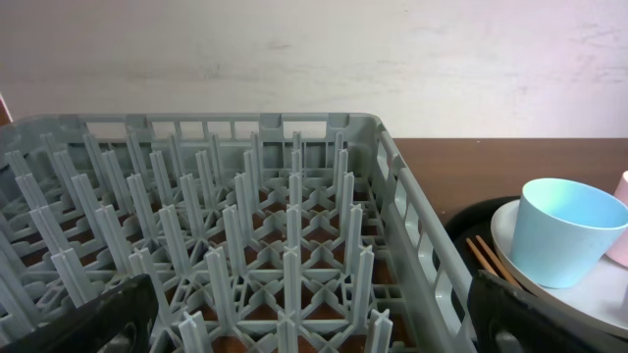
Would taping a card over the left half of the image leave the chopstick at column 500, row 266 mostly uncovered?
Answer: yes
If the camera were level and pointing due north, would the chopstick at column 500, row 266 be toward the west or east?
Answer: east
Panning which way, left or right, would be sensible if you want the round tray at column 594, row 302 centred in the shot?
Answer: right
